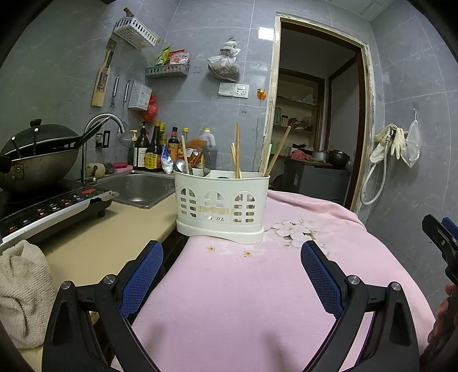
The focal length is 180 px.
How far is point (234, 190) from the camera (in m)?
0.300
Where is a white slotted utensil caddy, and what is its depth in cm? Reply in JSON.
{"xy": [222, 205], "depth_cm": 31.0}
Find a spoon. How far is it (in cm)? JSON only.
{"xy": [179, 166], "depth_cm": 33.3}
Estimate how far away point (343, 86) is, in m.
1.363
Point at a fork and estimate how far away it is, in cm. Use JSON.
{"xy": [207, 162], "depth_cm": 91.2}
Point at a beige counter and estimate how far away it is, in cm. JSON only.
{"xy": [109, 237], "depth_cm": 25.1}
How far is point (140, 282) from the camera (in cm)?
7.6
